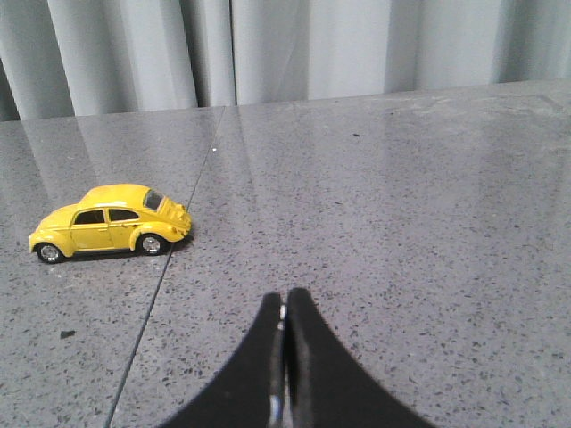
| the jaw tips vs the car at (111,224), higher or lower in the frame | lower |
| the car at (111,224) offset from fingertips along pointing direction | 171 millimetres |
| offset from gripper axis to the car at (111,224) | left 118 millimetres and down 45 millimetres |
